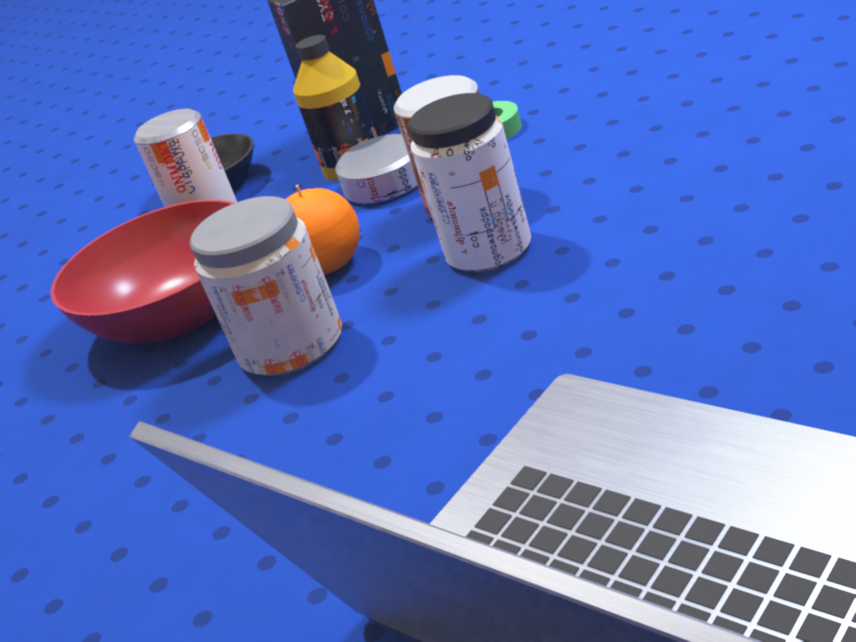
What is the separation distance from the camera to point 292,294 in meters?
0.811

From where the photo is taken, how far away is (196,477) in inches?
18.99

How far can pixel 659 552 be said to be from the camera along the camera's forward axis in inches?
22.85

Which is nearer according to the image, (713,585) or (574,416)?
(713,585)

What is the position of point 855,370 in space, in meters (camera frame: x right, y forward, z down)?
(0.261, 0.674, 0.030)

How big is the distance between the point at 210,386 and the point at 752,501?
43.9 cm

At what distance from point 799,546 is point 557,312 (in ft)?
0.976

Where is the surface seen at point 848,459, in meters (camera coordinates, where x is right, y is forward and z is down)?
(0.228, 0.600, 0.075)

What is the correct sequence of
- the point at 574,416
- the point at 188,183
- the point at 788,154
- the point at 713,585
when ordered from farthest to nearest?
the point at 188,183 > the point at 788,154 > the point at 574,416 > the point at 713,585

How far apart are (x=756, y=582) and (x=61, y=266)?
0.816m

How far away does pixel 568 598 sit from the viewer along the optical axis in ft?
1.099

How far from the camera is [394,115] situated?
3.871 feet

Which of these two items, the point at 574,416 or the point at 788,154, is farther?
the point at 788,154

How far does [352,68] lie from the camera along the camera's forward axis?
108.9 cm

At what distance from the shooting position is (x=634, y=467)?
0.640 meters

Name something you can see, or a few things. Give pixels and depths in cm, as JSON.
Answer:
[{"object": "bowl", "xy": [139, 277], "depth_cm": 101.3}]

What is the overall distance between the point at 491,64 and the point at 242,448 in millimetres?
652

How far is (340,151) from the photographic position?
43.11 inches
